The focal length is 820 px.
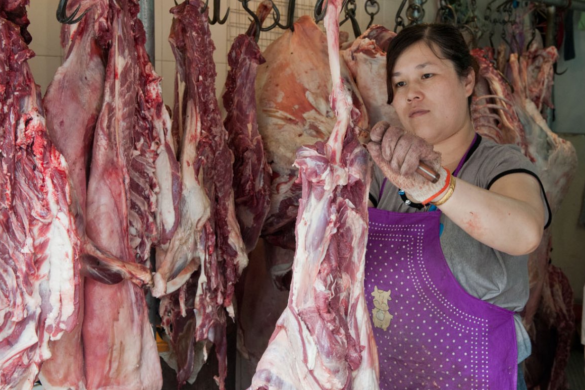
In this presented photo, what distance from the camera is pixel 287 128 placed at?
296cm

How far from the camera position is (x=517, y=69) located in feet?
14.4

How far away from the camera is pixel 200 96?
2.50 m

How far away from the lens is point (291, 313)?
1.80 metres

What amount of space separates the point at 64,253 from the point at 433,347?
3.53 ft

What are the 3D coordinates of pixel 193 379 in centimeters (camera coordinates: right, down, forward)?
(-34, 63, 282)

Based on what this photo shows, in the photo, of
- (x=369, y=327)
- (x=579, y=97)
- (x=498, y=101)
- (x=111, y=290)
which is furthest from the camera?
(x=579, y=97)

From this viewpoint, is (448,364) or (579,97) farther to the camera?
(579,97)

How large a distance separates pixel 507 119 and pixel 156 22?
1.69 meters

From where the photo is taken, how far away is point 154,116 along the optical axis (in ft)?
7.47

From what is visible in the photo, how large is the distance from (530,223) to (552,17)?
3860mm

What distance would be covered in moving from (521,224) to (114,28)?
3.81ft

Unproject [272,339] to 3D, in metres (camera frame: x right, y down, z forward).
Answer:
(-0.04, 0.32, 1.82)

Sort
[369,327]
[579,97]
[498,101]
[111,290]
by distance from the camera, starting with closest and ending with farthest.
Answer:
[369,327] → [111,290] → [498,101] → [579,97]

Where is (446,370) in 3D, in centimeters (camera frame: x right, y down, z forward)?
(45, 51, 236)

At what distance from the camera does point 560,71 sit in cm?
689

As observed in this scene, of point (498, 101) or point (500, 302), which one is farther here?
point (498, 101)

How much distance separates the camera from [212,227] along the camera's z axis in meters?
2.46

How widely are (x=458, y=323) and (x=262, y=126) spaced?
107 centimetres

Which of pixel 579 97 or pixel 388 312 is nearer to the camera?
pixel 388 312

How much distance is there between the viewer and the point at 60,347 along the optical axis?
7.00ft

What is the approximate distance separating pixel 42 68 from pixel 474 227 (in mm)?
1613

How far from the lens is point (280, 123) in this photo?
2964 mm
